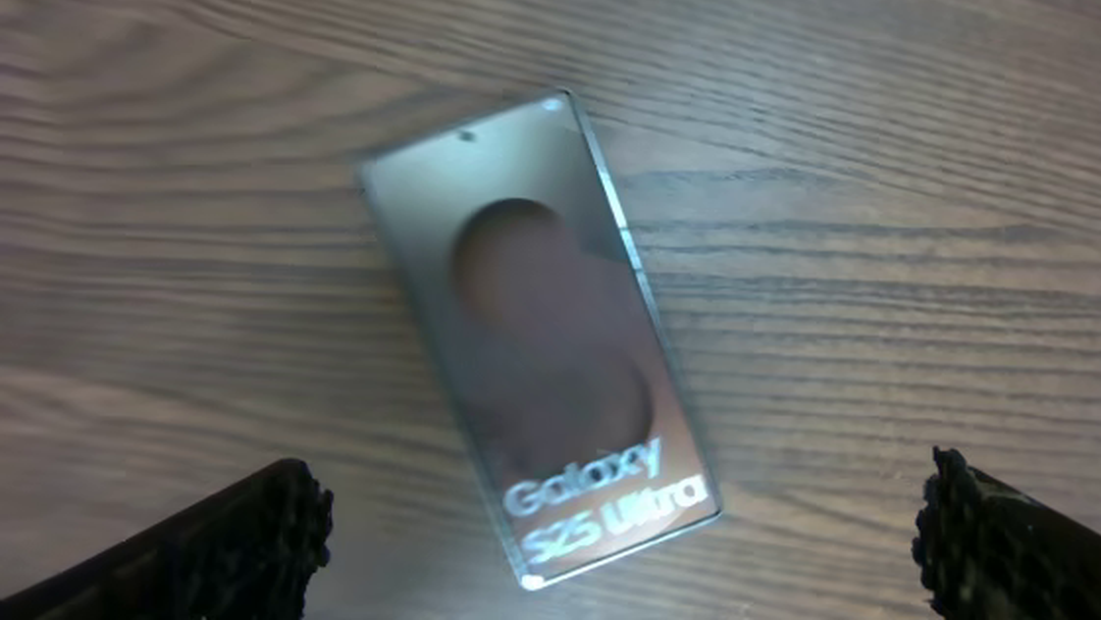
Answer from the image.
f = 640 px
<question>To pick up the phone @ (491, 197), how wide is it across? I need it in cm.</question>
<answer>7.8</answer>
<question>From where this photo was taken, how far away is the phone @ (491, 197)? I need it in cm.</question>
<answer>21.6</answer>
<question>Let me know the length of the phone @ (491, 197). I need it in cm.</question>
<answer>16.2</answer>
